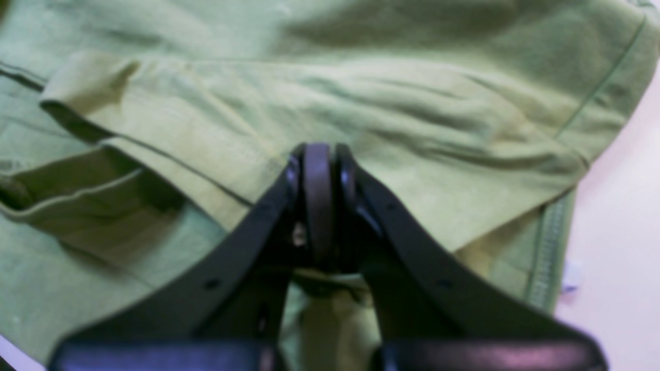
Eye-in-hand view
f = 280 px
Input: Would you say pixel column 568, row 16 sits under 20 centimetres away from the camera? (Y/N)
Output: Y
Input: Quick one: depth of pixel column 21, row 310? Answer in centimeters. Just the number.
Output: 11.8
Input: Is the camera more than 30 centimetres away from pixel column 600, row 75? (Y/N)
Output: N
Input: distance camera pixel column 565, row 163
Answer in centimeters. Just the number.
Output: 11.9
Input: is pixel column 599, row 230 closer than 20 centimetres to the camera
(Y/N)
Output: Y
